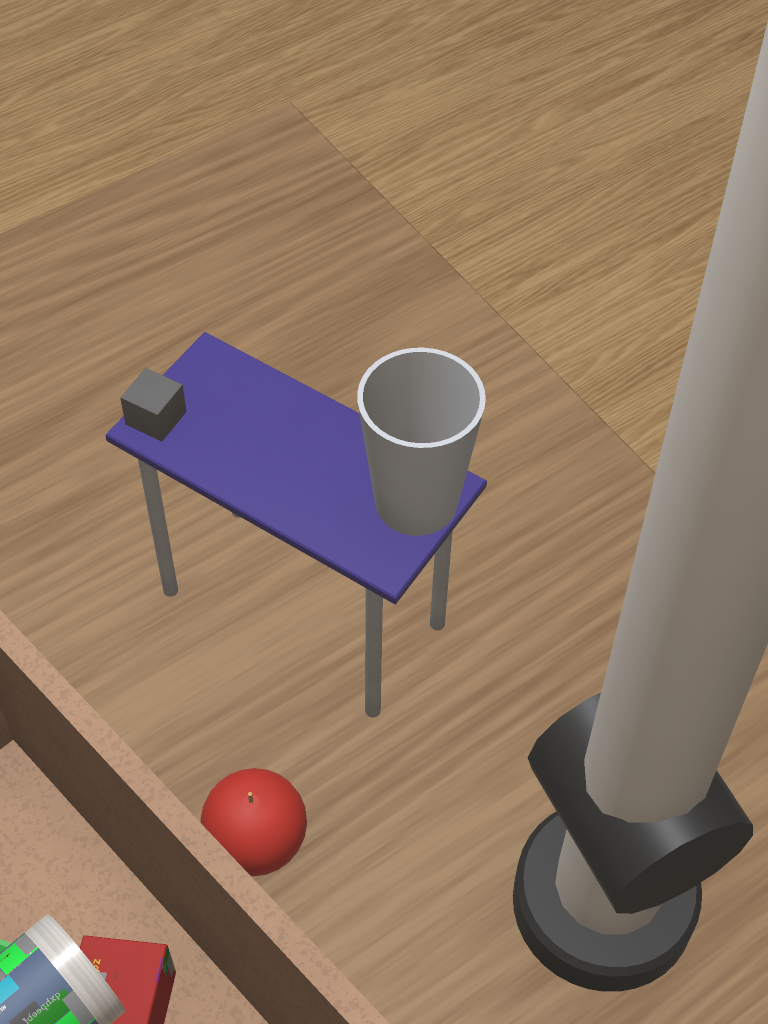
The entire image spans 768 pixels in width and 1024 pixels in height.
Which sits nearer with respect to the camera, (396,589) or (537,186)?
(396,589)

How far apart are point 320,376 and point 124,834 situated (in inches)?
16.38

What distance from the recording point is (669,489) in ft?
1.962

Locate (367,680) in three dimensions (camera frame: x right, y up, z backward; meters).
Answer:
(-0.010, -0.106, -1.006)

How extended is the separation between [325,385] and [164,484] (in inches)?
5.74

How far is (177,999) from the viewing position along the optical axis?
0.934 meters

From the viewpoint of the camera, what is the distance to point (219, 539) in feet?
3.679

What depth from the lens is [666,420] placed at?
2240mm

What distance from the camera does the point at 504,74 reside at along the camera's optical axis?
265.0 cm

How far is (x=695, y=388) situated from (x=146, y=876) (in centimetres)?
53.6

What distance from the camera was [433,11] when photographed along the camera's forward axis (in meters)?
2.740

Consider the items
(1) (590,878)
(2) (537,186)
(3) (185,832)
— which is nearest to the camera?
(3) (185,832)

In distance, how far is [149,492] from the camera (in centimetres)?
99.4

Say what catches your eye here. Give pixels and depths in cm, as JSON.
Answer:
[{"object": "cup", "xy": [419, 413], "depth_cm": 90.6}]

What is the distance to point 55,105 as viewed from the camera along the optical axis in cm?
259.5

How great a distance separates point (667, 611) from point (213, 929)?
369mm

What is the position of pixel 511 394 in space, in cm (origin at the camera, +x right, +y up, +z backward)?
(9.5, 8.8, -119.8)
